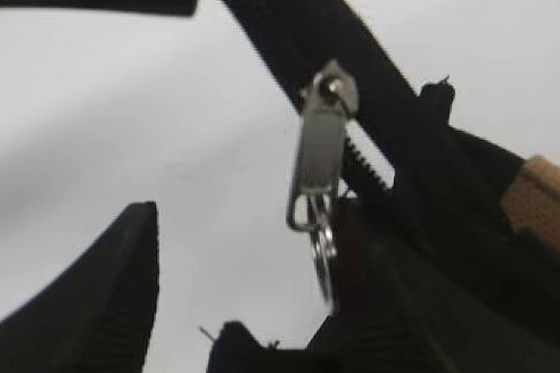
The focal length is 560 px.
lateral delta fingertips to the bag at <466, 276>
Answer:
right 5.4 centimeters
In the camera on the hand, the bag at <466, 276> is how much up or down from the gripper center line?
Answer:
down 1.6 centimeters
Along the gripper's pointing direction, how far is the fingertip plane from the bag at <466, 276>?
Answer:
0.9 centimeters
